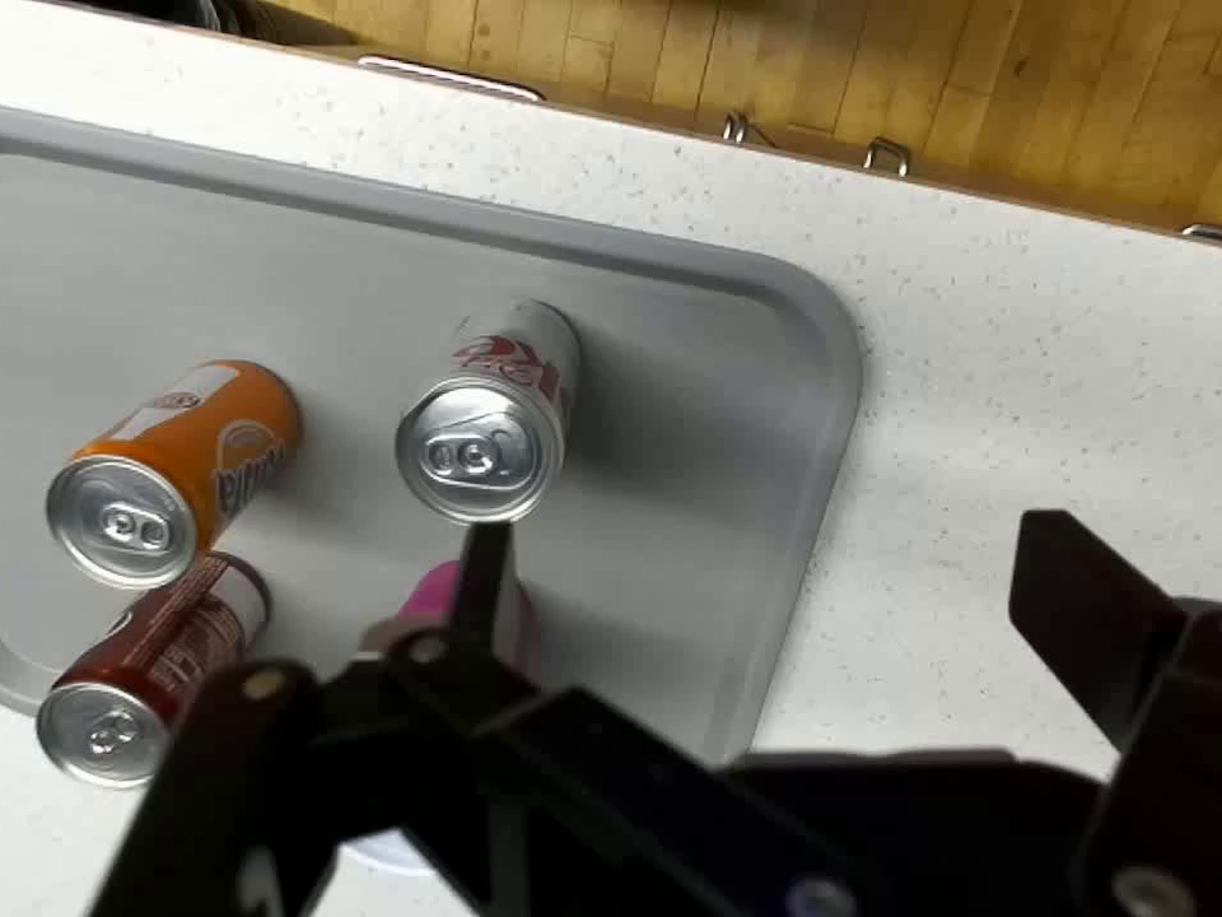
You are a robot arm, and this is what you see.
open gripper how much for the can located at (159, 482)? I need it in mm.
It's about 53mm across.
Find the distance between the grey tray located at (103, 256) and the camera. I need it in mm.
It's about 397mm away.
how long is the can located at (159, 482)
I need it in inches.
I'd guess 4.3in.
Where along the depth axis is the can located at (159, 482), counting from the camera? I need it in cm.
Approximately 32.3cm.
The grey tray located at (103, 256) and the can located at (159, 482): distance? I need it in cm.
About 13.3cm.
